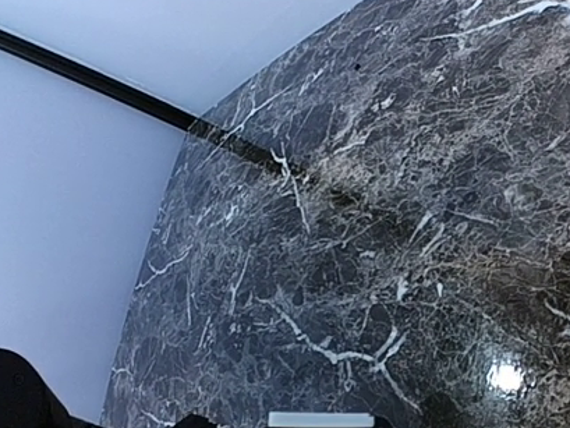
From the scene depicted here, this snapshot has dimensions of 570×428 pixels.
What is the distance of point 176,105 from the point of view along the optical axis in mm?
985

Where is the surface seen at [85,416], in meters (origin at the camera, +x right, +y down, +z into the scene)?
(-0.405, 0.393, 0.841)

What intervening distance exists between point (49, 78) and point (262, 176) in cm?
64.2

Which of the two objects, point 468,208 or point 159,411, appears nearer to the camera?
point 468,208

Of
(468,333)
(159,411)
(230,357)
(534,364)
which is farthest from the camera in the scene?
(159,411)

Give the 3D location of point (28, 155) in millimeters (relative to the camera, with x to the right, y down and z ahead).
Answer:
(-510, -122, 857)

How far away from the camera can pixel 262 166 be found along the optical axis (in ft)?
1.79

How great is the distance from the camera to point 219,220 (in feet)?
1.98

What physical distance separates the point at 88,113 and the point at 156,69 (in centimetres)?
19.6

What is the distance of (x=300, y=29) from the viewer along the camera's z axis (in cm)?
62.6

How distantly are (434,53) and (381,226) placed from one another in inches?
5.67

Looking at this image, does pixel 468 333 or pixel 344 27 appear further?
pixel 344 27

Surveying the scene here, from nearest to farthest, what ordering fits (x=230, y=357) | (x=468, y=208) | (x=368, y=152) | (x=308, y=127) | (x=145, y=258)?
(x=468, y=208), (x=368, y=152), (x=230, y=357), (x=308, y=127), (x=145, y=258)

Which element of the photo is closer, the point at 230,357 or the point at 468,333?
the point at 468,333

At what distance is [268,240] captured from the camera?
462 mm

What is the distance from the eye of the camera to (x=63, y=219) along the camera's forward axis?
875 millimetres

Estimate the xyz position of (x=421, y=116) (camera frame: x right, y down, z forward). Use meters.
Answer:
(0.097, -0.071, 0.331)

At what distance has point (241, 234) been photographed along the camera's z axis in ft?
1.71

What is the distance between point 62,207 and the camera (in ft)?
2.88

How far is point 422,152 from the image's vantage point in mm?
315

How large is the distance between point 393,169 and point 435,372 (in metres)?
0.15

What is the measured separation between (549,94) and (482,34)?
0.09 meters

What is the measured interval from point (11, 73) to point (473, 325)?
3.211 feet
